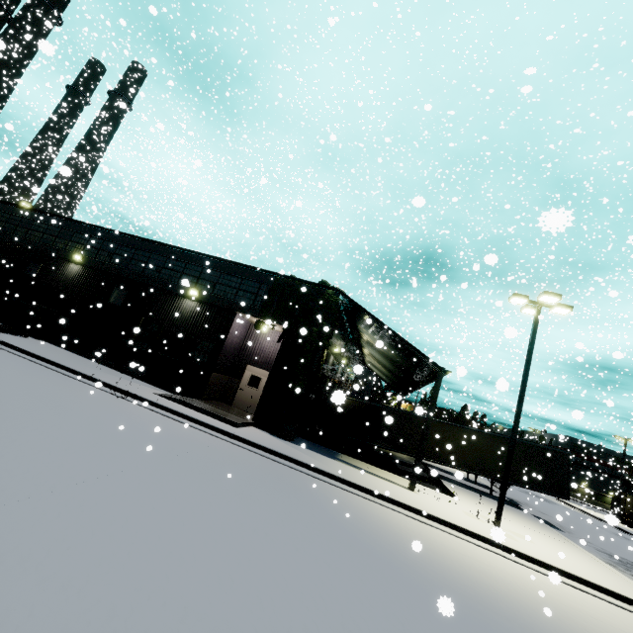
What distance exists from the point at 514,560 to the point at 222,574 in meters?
10.0

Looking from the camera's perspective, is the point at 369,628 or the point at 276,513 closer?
the point at 369,628

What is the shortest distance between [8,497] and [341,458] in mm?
12931

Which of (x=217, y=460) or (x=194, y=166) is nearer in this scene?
(x=217, y=460)

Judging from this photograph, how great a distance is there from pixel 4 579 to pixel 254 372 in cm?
1529

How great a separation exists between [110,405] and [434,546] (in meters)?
11.4

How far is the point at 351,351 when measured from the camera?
2897cm

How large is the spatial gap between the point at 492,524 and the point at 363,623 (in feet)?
36.1

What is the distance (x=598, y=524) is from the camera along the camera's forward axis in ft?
98.7

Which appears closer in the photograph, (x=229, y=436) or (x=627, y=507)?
(x=229, y=436)

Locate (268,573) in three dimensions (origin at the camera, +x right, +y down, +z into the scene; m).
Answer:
(-0.75, 4.00, 4.93)

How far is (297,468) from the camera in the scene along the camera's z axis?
1141 cm

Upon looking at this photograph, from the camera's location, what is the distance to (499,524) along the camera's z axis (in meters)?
12.5

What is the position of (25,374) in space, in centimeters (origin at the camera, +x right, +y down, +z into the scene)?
(-1045, 208, 1135)

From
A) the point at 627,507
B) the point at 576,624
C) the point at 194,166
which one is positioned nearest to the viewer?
the point at 576,624

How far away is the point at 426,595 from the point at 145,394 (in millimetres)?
12732

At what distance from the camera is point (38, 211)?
73.2 ft

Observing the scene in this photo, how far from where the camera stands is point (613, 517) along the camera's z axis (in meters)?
3.21

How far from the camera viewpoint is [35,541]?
12.8 feet

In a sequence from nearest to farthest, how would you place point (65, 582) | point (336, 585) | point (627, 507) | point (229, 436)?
point (65, 582)
point (336, 585)
point (229, 436)
point (627, 507)

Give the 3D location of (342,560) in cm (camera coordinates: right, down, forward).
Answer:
(51, 474, 615)

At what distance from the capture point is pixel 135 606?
349 centimetres

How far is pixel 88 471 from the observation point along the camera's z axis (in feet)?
20.0
